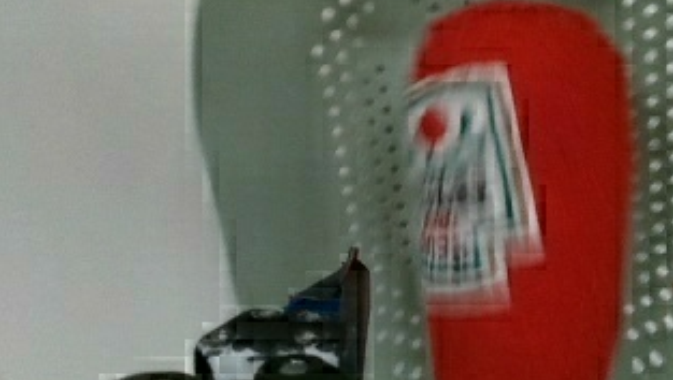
The range from the camera to the surface at (308, 125) is 9 in.
A straight line from the red Ketchup at (560, 232) to the surface at (50, 280) would be 7 in long.
From where the picture was taken, the red Ketchup at (560, 232) is about 8 in away.
Seen from the camera, the surface at (370, 140) lies at a depth of 9 in.
The surface at (495, 316) sits 8 in from the camera.
Taking depth into account, the surface at (514, 209) and the surface at (308, 125) are 3 in apart.
The distance of the surface at (145, 127) from the surface at (581, 110) is about 6 in.
The surface at (581, 110) is at a depth of 8 in.
